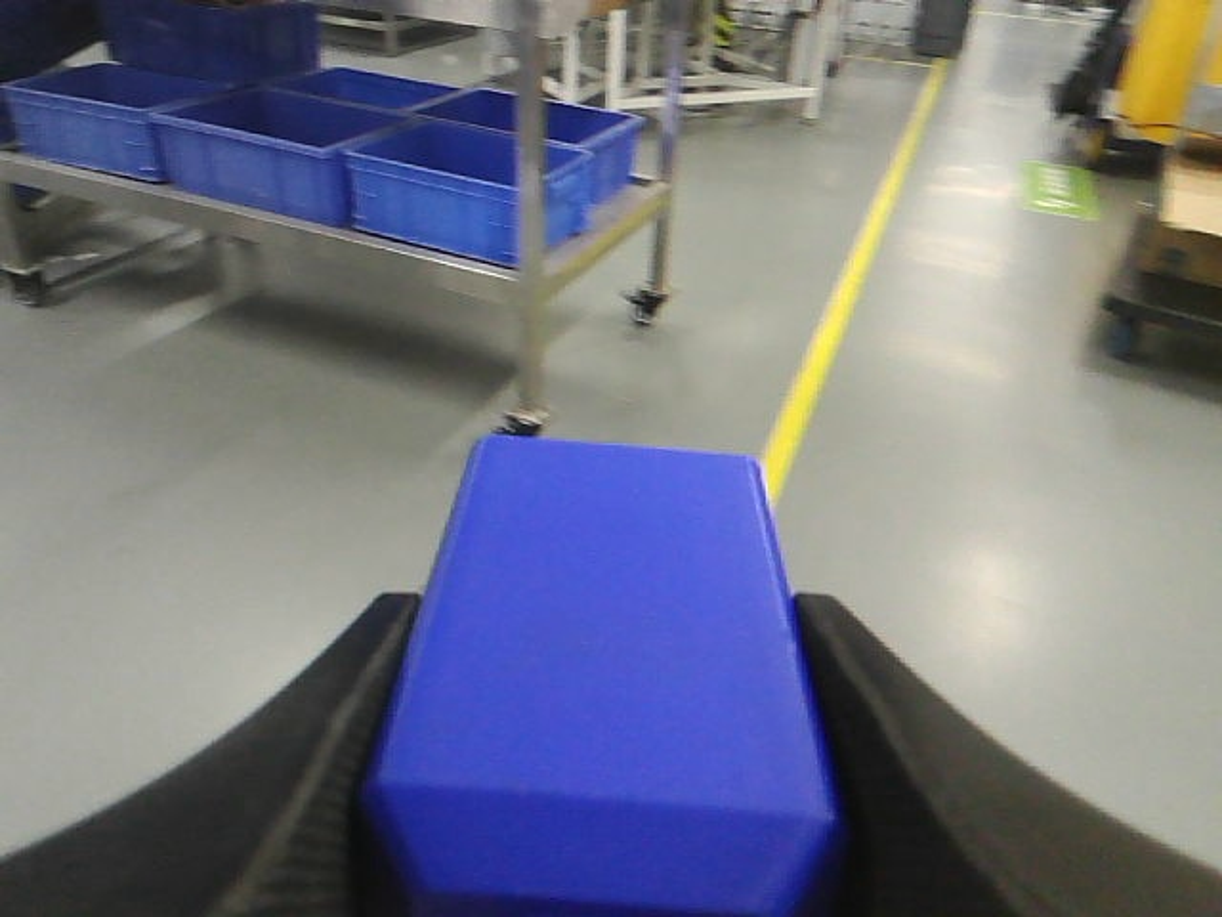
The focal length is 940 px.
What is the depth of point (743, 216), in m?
3.353
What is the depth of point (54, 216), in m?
2.633
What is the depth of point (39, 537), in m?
1.647
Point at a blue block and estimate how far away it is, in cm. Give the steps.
Location: (600, 746)
Opposite edges: (401, 677), (804, 677)
Apparent size = 804 - 401 = 403 px
Real size ≈ 4.3 cm
Depth = focal length · real size / apparent size = 940 · 4.3 / 403 = 10.0 cm
